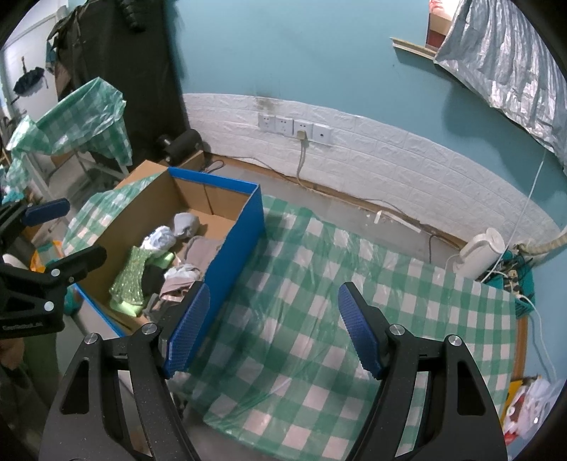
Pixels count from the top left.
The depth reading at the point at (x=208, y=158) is 1.233 m.
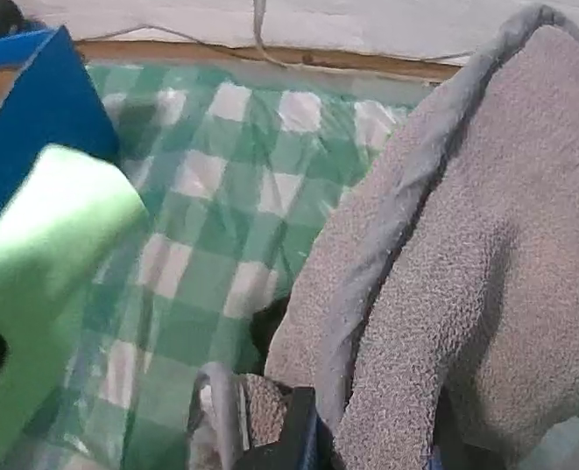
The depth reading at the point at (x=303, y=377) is 0.120 m.
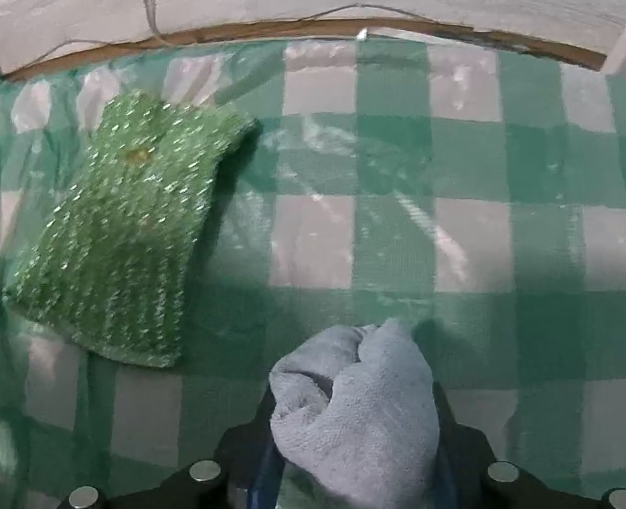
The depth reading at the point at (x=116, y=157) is 0.158 m.
